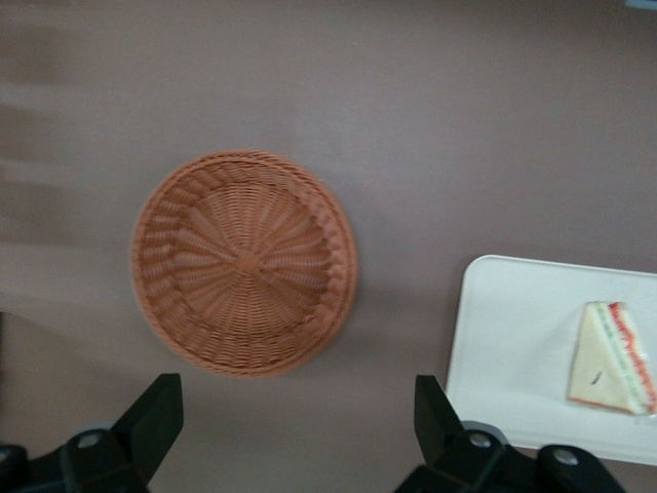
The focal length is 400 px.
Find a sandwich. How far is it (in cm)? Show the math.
Location: (610, 358)
Edge pixels: (612, 303), (612, 409)
Apparent size = 409 - 303 = 106 px
Physical size ~ 15.0 cm
Distance = focal length * physical size / apparent size = 400 * 15.0 / 106 = 56.6 cm
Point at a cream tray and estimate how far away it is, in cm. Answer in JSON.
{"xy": [512, 339], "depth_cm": 54.7}
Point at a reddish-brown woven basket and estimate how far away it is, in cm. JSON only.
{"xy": [243, 261], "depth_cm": 54.6}
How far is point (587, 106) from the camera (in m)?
0.512
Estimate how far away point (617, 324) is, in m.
0.537
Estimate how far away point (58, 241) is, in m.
0.573
